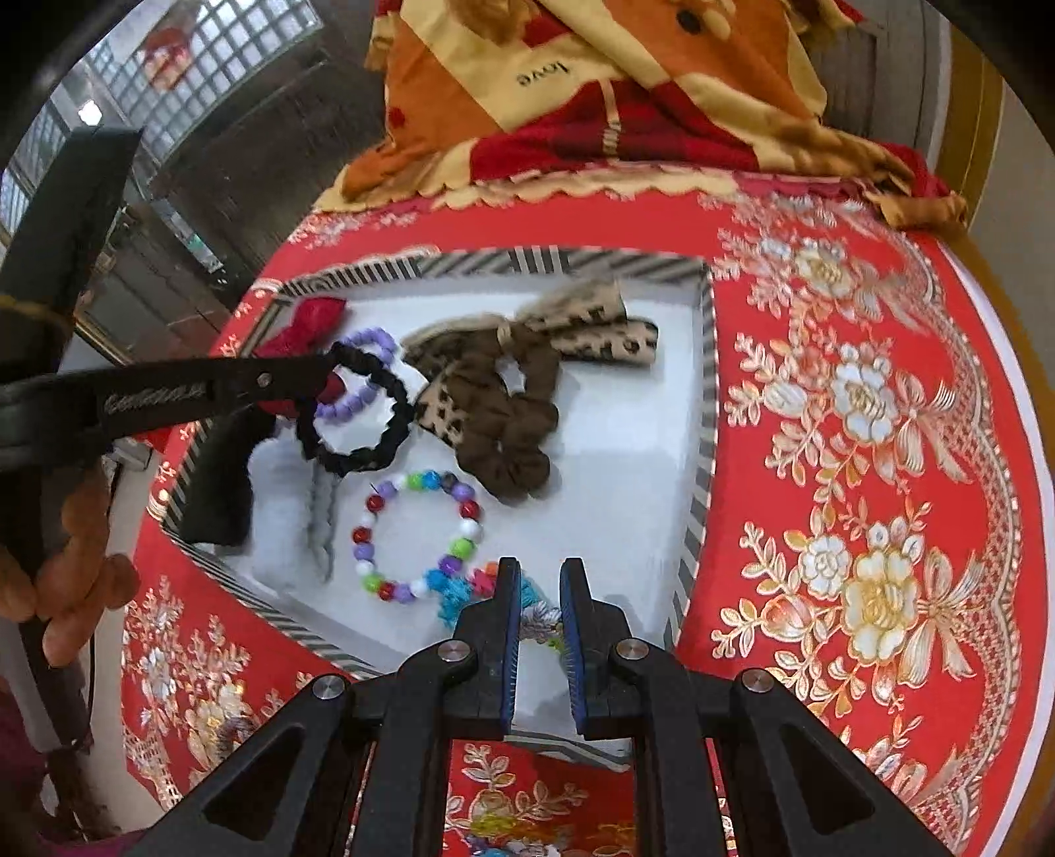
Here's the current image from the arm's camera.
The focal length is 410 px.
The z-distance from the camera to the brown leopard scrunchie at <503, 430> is 17.9 centimeters.
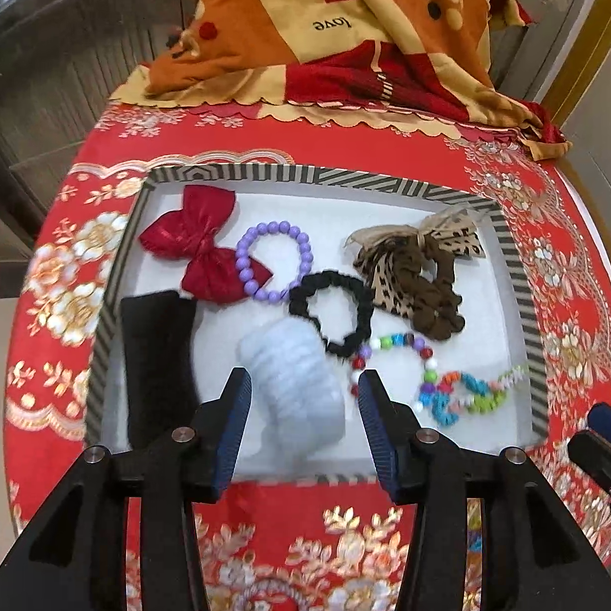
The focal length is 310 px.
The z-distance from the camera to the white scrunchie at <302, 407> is 16.4 centimeters.
